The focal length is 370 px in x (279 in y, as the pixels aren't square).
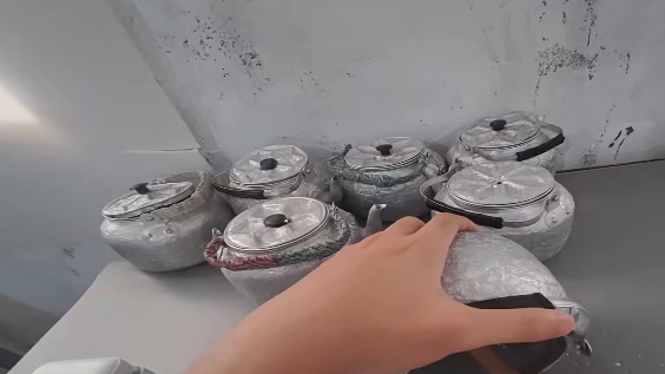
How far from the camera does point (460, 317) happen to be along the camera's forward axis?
0.143 metres

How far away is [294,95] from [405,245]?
0.409 metres

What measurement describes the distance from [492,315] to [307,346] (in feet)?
0.260

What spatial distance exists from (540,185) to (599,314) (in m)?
0.160

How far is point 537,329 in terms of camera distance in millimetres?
144

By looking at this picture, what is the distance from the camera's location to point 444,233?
0.666 feet

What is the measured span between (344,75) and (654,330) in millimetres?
494

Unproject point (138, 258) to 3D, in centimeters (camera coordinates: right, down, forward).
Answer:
(-22.3, 11.8, 49.5)

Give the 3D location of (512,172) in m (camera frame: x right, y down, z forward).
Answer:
(0.178, -0.020, 0.346)

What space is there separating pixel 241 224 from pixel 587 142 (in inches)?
20.71

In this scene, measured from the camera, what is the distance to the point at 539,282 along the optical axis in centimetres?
18.5

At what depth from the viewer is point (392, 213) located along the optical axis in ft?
1.471

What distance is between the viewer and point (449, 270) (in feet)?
0.627

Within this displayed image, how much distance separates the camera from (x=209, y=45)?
1.678ft

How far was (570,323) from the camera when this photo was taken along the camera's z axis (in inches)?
5.90

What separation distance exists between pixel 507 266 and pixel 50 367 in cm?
36.2

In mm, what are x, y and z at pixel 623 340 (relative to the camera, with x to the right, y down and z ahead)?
(229, 162, 236)

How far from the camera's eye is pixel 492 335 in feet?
0.458
